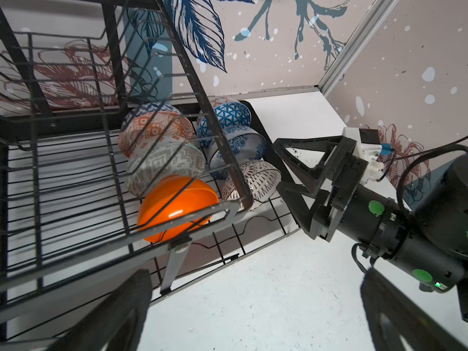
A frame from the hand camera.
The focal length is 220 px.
(1) How much do the fingers need to go left or right to get in line with the orange bowl at pixel 174,183? Use a full sentence.
Solution: The horizontal offset in the image from the tool tip to the orange bowl at pixel 174,183 is 106 mm to the left.
(2) Check the distance from my fingertips to the white brown-patterned bowl at pixel 263,176. Use a full sentence.
Solution: Measured from the fingertips, the white brown-patterned bowl at pixel 263,176 is 295 mm away.
(3) Quick check: fingertips to the orange bowl at pixel 174,183, along the approach axis, how far? Use a full sentence.
Solution: Only counting the approach direction, the orange bowl at pixel 174,183 is forward of the fingertip plane by 185 mm.
